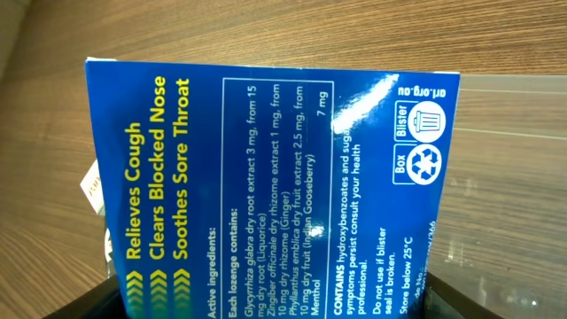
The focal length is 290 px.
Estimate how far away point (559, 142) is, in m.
0.146
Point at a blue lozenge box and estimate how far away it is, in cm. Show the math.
Location: (265, 177)
Endpoints: (103, 188), (439, 201)
Span in pixels = √((439 − 103)² + (201 − 188)²) = 336 px
Actual span ≈ 7.4 cm
Depth = focal length × actual span ÷ span in pixels = 290 × 7.4 ÷ 336 = 6.4 cm
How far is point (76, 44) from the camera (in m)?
0.439
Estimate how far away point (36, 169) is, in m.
0.398
